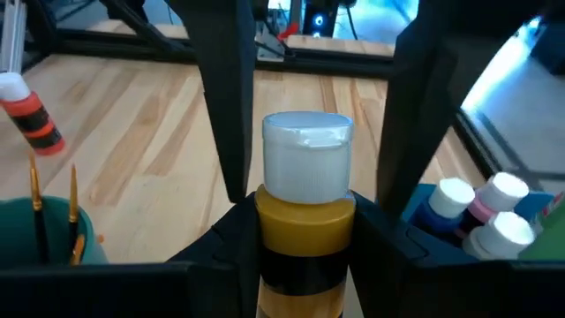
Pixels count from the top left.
- farther object (point (150, 239) | the yellow bottle at (304, 220)): Point (150, 239).
- the white cap at (307, 163) distance from lens: 3.0 inches.
- point (389, 267) camera range: 2.6 inches.
- the green cup at (16, 231) camera depth: 6.8 inches.
- farther target (point (171, 190), point (314, 87)): Point (314, 87).
